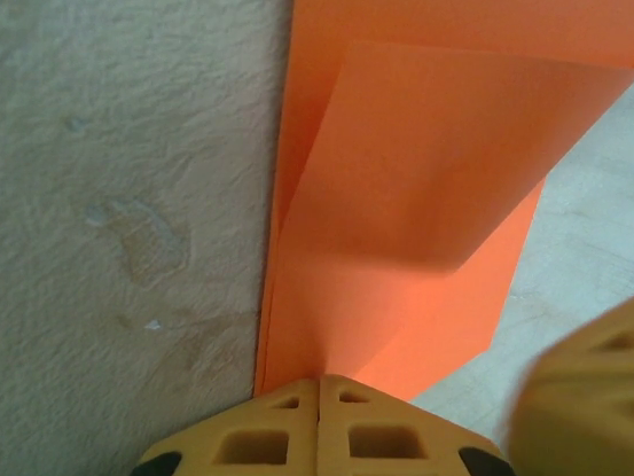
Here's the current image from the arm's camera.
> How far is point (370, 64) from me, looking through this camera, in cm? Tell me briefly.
In camera coordinates, point (370, 64) has a depth of 6.5 cm.
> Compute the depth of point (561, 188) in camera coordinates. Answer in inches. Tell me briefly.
Point (561, 188) lies at roughly 5.6 in from the camera.
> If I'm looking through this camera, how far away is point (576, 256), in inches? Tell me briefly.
Looking through the camera, point (576, 256) is about 7.2 in away.
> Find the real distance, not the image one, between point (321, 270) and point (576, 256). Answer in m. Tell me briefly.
A string stretched from point (321, 270) to point (576, 256) would measure 0.149 m.
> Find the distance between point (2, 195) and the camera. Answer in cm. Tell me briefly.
The depth of point (2, 195) is 4.3 cm.
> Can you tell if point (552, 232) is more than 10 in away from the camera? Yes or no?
no
